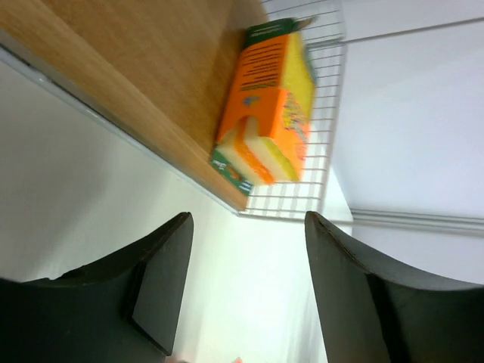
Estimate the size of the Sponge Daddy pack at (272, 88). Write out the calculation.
Physical size ≈ 13.7 cm
Opposite edges: (252, 184), (287, 19)
Size in pixels = √((287 - 252)² + (184 - 19)²) = 169 px
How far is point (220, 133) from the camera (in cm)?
21.7
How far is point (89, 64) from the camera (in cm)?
12.9
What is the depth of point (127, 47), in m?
0.146
